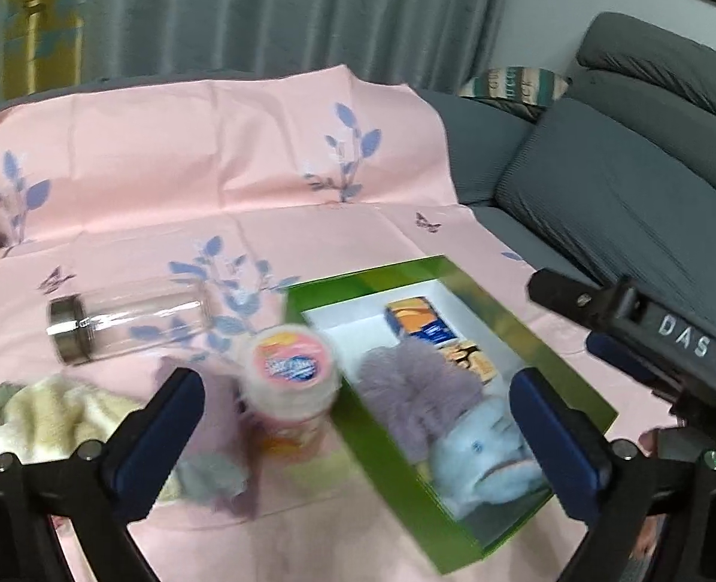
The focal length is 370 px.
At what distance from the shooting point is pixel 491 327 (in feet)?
1.258

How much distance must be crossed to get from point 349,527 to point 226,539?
0.091 metres

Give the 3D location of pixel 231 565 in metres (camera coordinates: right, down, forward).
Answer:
(-0.087, 0.193, 0.193)

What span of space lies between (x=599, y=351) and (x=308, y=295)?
25.1 cm

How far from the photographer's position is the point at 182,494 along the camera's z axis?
21.0 cm

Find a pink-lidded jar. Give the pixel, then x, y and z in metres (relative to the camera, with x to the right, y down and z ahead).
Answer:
(293, 390), at (-0.038, 0.058, 0.209)

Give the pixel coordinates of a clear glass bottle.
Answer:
(131, 321)

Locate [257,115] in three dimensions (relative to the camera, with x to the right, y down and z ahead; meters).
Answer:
(-0.171, -0.292, 0.551)

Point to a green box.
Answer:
[336,288]

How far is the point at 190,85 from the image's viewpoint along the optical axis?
49.8 cm

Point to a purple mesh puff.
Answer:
[414,383]

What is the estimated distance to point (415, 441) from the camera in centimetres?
24.8

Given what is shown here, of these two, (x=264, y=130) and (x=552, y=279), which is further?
(x=264, y=130)

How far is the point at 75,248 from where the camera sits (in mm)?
406

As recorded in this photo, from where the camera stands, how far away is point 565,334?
48.3cm

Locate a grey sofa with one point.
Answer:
(628, 161)

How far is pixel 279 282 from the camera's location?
0.439 metres

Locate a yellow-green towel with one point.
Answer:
(43, 414)

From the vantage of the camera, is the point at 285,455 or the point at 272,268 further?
the point at 272,268

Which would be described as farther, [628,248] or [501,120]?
[501,120]

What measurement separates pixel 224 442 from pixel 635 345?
235 millimetres

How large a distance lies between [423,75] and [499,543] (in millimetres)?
1386

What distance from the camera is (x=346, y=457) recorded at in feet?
0.921
